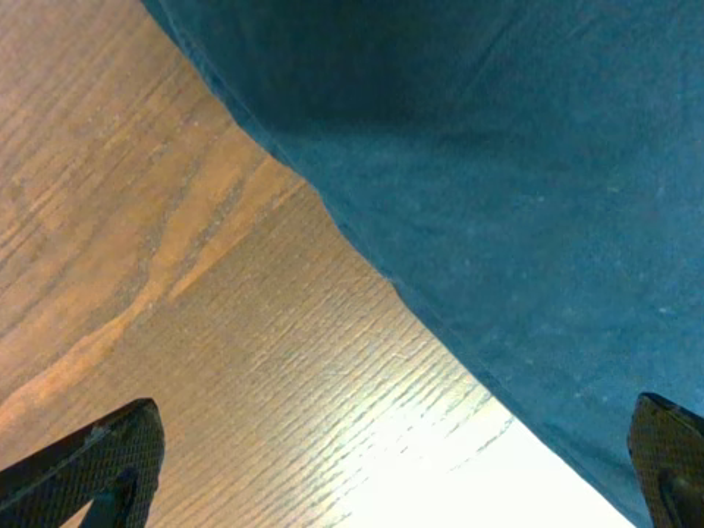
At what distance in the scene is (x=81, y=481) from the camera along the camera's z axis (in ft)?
0.26

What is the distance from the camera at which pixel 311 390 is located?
0.26 meters

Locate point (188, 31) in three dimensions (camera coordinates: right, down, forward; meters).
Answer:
(-0.079, -0.114, 0.238)

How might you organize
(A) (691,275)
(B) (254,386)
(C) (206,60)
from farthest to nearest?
(B) (254,386) → (C) (206,60) → (A) (691,275)

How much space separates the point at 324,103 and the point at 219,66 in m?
0.06

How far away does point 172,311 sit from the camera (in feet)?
0.86

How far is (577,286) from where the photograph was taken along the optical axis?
0.22 metres

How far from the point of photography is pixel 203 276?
0.849 feet

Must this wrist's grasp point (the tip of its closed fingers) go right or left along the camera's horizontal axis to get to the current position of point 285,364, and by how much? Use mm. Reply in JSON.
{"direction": "left", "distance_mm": 43}

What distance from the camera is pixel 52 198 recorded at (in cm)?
26.8

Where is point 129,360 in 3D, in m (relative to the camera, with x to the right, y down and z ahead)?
(-0.121, 0.052, 0.270)

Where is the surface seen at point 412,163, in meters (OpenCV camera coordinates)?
(0.030, -0.048, 0.227)

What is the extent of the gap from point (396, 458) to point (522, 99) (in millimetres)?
192

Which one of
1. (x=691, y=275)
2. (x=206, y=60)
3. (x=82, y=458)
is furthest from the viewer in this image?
(x=206, y=60)

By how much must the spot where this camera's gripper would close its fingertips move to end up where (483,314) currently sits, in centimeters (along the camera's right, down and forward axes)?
(5.7, -0.9, 13.6)

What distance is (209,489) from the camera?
0.27m

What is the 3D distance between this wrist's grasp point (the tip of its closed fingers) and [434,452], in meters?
0.17

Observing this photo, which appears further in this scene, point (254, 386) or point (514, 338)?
point (254, 386)

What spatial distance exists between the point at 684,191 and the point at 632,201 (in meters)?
0.02

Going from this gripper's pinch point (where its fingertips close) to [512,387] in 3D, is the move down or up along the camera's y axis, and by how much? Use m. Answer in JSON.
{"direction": "down", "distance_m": 0.028}

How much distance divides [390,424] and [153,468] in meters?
0.17

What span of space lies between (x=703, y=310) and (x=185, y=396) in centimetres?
26.8

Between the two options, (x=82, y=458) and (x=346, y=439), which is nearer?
(x=82, y=458)

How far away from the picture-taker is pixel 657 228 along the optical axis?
0.21 meters

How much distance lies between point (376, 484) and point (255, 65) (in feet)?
0.73

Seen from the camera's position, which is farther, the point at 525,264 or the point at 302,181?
the point at 302,181

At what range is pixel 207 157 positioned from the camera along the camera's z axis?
0.25 m
